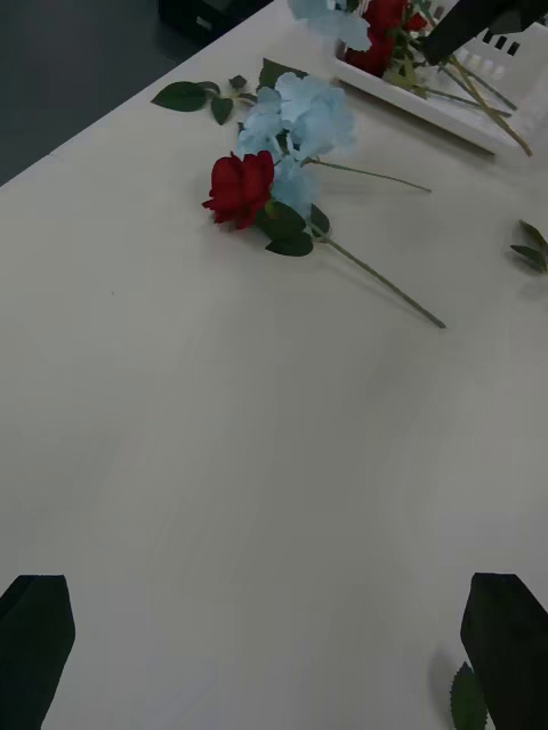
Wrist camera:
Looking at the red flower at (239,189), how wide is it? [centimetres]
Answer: Around 6.3 centimetres.
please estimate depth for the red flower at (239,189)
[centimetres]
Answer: Around 46.7 centimetres.
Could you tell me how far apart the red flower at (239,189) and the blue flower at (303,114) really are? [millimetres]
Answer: Around 122 millimetres.
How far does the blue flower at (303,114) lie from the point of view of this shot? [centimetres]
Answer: Around 49.5 centimetres.
